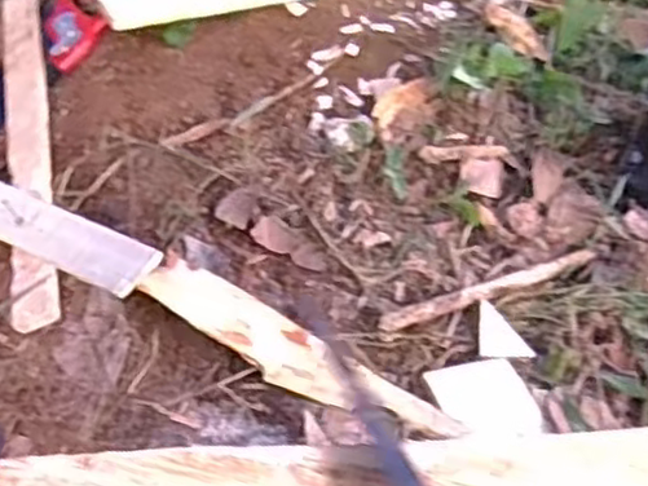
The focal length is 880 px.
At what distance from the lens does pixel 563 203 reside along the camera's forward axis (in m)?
0.971

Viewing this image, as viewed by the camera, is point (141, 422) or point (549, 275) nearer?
point (141, 422)

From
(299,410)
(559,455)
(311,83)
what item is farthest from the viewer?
(311,83)

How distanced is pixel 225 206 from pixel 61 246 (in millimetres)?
162

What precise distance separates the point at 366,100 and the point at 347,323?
0.284 metres

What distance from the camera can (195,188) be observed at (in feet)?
2.953

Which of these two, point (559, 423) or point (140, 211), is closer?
point (559, 423)

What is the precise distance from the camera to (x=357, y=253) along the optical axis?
2.888ft

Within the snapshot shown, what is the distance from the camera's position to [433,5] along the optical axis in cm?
113.2

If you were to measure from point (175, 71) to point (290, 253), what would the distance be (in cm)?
26.8

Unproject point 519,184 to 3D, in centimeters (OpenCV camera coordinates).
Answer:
(21.6, -6.4, 98.0)

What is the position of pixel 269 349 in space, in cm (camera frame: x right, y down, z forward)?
(-4.8, 9.6, 79.0)

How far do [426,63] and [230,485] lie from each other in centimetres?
64.3

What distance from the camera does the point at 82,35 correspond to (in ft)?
3.402

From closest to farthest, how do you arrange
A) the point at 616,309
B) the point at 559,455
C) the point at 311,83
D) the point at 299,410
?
the point at 559,455
the point at 299,410
the point at 616,309
the point at 311,83

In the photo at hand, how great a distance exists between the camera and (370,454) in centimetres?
58.7

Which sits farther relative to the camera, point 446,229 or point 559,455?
point 446,229

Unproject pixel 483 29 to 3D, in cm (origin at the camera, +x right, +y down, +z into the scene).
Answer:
(19.6, -26.2, 110.5)

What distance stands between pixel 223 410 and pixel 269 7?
52.1 centimetres

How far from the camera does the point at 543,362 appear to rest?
2.776ft

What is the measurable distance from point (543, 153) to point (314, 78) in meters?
0.273

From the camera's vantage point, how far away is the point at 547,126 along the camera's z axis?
103.9 centimetres

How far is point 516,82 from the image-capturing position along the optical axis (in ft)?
3.482
